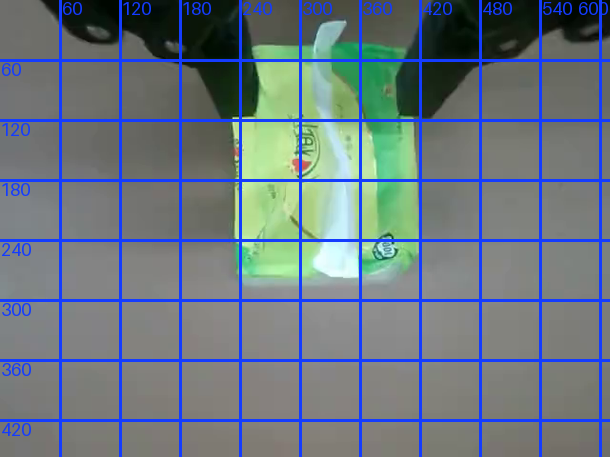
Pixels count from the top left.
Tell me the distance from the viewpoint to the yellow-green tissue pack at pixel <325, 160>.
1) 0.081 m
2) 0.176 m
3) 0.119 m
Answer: 2)
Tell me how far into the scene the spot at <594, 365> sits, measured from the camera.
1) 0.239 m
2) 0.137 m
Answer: 1)
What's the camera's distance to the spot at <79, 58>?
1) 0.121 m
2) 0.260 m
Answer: 2)
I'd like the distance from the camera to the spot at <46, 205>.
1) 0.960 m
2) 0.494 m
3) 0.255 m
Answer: 3)
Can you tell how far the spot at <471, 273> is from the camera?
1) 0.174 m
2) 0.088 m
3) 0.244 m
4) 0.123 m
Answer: 3)
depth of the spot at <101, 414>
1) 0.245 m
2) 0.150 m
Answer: 1)
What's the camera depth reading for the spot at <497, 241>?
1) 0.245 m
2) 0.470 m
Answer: 1)
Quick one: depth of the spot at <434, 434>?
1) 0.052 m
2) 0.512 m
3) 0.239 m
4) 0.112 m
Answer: 3)
